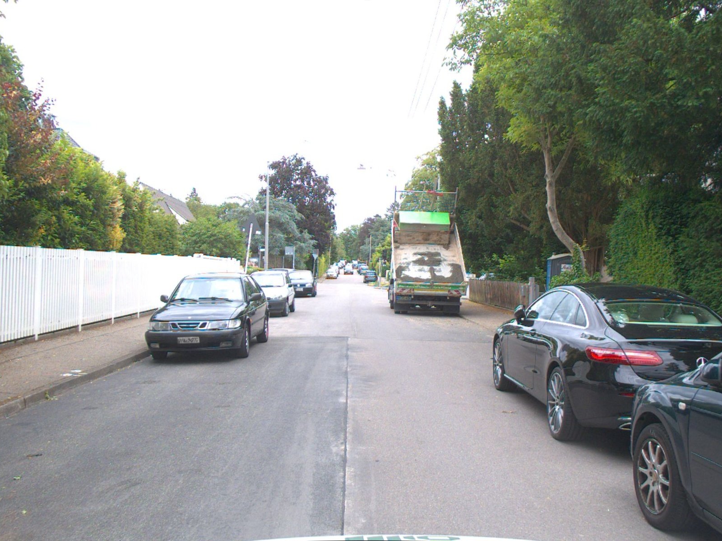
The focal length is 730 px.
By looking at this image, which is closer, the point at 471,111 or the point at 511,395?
the point at 511,395

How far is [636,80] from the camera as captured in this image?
11147 mm

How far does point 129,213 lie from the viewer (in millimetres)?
18824

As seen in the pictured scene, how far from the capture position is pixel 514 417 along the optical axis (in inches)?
309

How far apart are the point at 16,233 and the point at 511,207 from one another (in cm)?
1625

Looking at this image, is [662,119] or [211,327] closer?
[662,119]

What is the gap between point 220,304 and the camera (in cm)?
1304

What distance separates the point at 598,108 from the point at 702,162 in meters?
2.98

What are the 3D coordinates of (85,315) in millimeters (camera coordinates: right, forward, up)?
(-5876, 15540, -917)

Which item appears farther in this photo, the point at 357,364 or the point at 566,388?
the point at 357,364

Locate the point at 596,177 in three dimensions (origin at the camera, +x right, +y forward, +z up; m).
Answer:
(7.66, 23.67, 2.88)

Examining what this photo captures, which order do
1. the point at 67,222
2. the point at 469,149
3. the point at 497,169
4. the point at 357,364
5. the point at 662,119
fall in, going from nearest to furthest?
the point at 662,119 < the point at 357,364 < the point at 67,222 < the point at 497,169 < the point at 469,149

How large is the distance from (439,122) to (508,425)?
21220 millimetres

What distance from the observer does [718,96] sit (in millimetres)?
11591

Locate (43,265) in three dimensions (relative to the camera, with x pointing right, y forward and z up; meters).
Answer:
(-5.80, 13.33, 0.09)

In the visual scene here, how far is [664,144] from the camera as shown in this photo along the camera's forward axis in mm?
10759

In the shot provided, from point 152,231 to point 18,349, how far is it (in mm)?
10428

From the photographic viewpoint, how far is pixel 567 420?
6.78m

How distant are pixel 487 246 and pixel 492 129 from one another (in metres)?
9.55

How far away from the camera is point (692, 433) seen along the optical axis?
4.21 metres

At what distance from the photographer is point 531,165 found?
27.7 m

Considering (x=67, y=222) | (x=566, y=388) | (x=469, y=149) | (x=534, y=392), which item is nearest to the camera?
(x=566, y=388)

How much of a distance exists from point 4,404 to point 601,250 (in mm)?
21993
